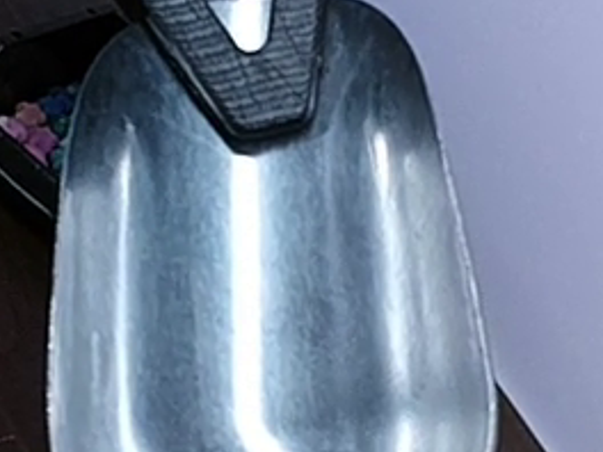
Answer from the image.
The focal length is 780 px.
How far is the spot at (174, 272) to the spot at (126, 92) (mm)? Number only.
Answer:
34
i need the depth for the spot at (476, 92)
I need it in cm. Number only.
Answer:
71.6
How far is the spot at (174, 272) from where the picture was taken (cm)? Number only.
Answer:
13.3
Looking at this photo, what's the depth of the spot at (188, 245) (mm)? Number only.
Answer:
136
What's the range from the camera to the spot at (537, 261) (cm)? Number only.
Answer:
68.1
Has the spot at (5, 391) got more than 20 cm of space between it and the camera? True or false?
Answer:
true
